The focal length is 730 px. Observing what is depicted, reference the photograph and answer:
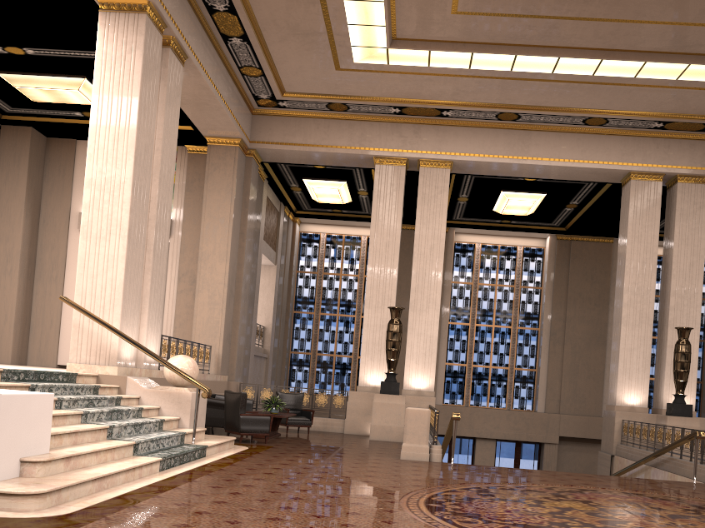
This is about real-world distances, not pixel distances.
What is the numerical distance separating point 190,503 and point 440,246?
38.5 ft

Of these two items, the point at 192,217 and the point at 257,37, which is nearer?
the point at 257,37

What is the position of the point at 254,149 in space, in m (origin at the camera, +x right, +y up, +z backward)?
(-2.25, 2.60, -17.51)

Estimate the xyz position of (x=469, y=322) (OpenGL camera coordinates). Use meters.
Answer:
(3.82, -1.90, -23.82)

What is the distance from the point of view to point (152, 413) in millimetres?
9990

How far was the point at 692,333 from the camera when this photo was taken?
16.1m

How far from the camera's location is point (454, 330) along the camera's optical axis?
2383 cm

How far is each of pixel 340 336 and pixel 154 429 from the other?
15.0m

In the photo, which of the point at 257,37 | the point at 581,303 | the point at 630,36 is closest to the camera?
the point at 630,36

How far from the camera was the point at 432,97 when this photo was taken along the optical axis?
16.2 m

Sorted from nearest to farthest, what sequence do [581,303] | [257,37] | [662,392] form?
[257,37]
[662,392]
[581,303]

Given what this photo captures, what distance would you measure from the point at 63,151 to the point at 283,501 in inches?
550

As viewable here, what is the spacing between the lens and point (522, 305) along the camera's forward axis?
78.1 ft

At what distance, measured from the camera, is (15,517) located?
4.86 metres

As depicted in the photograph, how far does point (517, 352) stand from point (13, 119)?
1560 cm

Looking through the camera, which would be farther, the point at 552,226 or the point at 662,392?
the point at 552,226

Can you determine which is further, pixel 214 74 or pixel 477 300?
pixel 477 300

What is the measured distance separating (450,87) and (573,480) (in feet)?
28.9

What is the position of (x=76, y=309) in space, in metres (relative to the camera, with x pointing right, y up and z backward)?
(-3.68, -0.61, -9.90)

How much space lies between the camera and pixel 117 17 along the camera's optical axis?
11263 millimetres

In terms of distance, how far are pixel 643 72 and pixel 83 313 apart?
10.8 m

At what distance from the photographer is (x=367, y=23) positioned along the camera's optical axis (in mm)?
13347

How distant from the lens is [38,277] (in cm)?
1746
